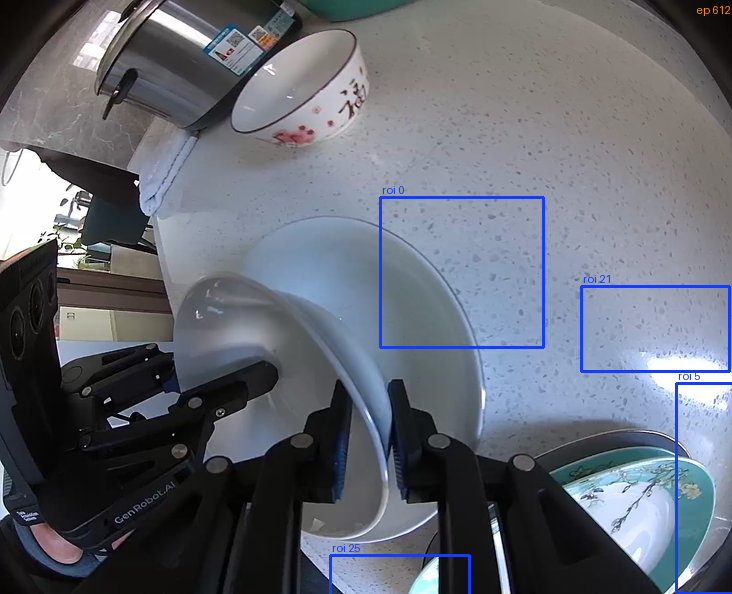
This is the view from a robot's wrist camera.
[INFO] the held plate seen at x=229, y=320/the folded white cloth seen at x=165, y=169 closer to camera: the held plate
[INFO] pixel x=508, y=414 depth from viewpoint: 4.9 inches
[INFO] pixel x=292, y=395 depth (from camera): 6.4 inches
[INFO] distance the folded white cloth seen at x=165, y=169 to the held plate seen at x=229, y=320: 13.9 inches
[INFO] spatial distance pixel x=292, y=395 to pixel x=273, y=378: 0.7 inches
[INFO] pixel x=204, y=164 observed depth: 11.0 inches
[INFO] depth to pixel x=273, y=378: 6.1 inches
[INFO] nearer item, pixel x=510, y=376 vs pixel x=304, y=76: pixel x=510, y=376
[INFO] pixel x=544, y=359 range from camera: 4.7 inches
